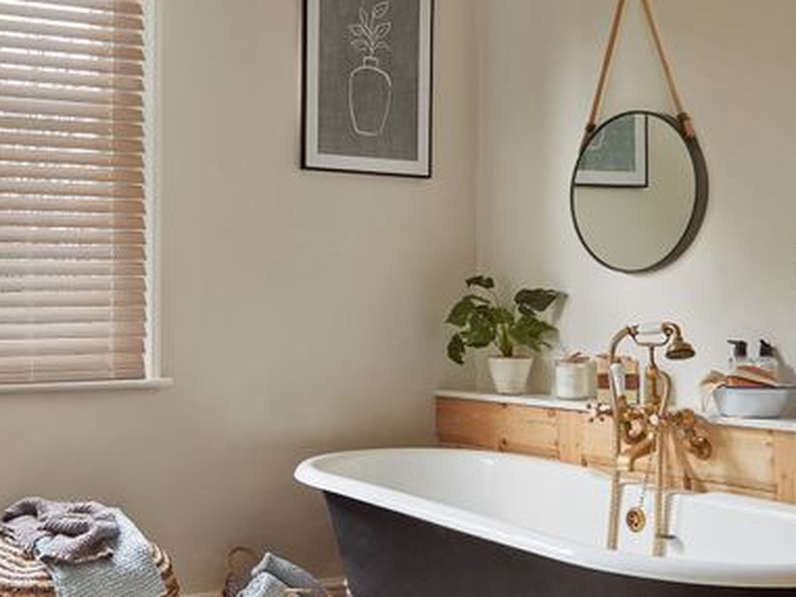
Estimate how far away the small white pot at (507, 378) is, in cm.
359.8
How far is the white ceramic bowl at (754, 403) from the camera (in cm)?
272.7
